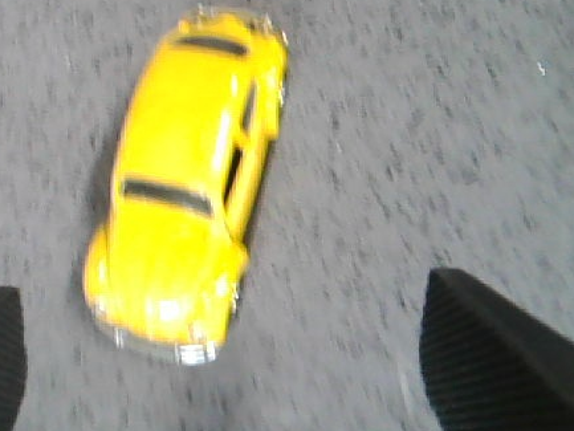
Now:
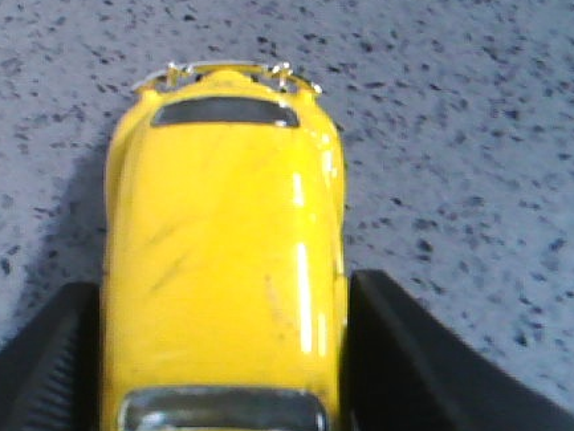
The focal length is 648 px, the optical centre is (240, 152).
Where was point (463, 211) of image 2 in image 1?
[360, 98]
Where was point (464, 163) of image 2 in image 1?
[364, 69]
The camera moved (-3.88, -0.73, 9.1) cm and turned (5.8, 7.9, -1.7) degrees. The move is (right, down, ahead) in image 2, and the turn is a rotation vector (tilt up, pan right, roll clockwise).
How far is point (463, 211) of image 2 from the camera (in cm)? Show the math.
Same point in image 1: (360, 98)
Lens distortion: small
Corrected for the turn = (360, 98) rotated by (-5.8, -7.9, 1.7) degrees = (270, 166)
Shift in x = 270 - 463 = -193 px
Pixels from centre = 270 - 240 = 30 px
Depth = (focal length * move right - pixels from centre * move ahead) / shift = (648 * (-3.88) - 30 * 9.1) / (-193) = (-2514.24 - 273) / (-193) = -2787.24 / (-193) = 14.4 cm
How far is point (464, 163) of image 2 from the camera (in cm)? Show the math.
Same point in image 1: (364, 69)
Lens distortion: small
Corrected for the turn = (364, 69) rotated by (-5.8, -7.9, 1.7) degrees = (274, 138)
Shift in x = 274 - 464 = -190 px
Pixels from centre = 274 - 240 = 34 px
Depth = (focal length * move right - pixels from centre * move ahead) / shift = (648 * (-3.88) - 34 * 9.1) / (-190) = (-2514.24 - 309.4) / (-190) = -2823.64 / (-190) = 14.9 cm
